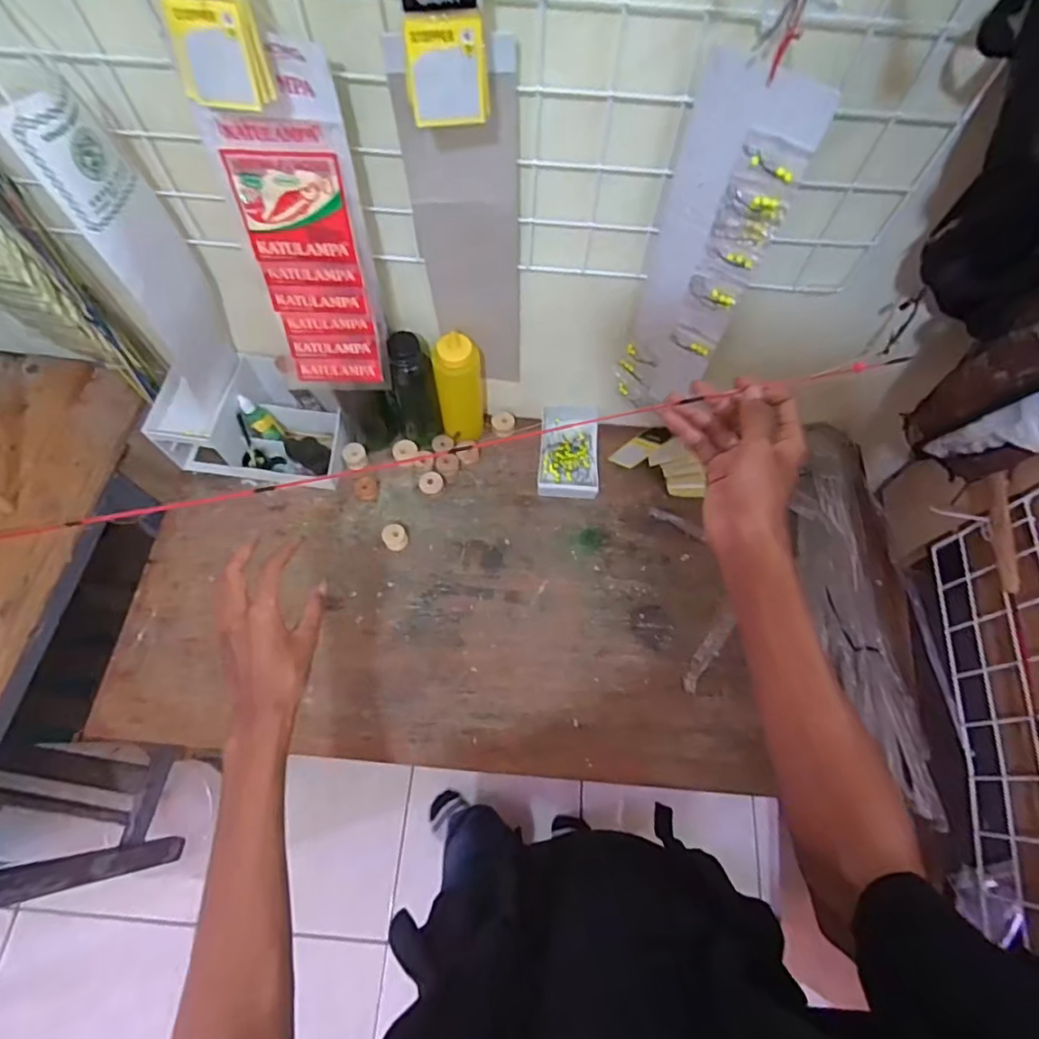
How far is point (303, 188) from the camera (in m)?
0.558
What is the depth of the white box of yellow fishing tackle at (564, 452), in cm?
83.5
